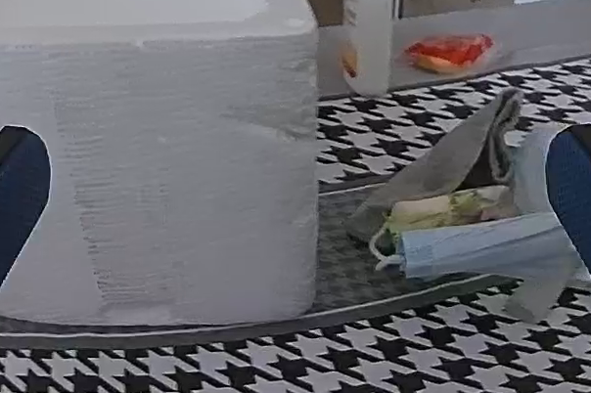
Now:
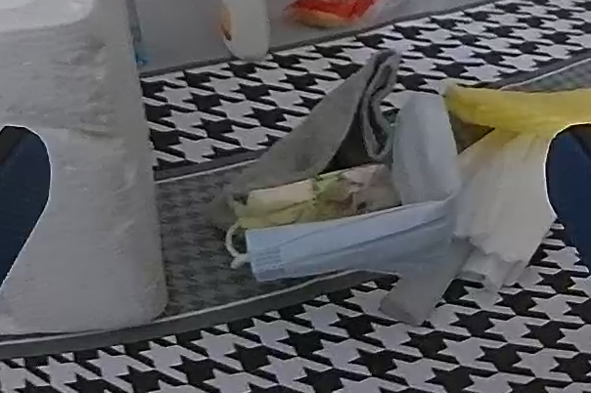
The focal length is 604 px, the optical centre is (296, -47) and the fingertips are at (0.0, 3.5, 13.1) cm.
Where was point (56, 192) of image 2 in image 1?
[251, 185]
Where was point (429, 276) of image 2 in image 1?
[548, 281]
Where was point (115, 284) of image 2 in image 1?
[278, 278]
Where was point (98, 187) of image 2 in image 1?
[290, 182]
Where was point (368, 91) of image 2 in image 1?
[495, 122]
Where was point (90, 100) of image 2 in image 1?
[302, 103]
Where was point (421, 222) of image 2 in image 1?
[552, 228]
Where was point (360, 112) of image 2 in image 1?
[488, 141]
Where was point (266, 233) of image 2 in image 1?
[420, 234]
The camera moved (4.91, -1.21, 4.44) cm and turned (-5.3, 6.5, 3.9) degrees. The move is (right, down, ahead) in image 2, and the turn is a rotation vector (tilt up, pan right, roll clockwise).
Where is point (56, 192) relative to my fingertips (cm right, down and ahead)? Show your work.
In image 1: (251, 185)
Lens distortion: too large to triangulate
Depth ~ 19.9 cm
Right of the camera ~ -8.9 cm
Down from the camera ~ 8.8 cm
Offset = (right, down, depth) - fingertips = (-8.9, 8.8, 19.9) - (0.0, 3.5, 13.1) = (-8.9, 5.3, 6.8) cm
If I closed now, would that point be between the fingertips? no
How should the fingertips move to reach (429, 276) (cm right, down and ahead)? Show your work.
In image 1: (548, 281)
Lens distortion: too large to triangulate
Depth ~ 25.1 cm
Right of the camera ~ 6.3 cm
Down from the camera ~ 15.2 cm
Offset = (right, down, depth) - fingertips = (6.3, 15.2, 25.1) - (0.0, 3.5, 13.1) = (6.3, 11.7, 12.0) cm
If I closed now, would that point be between the fingertips? no
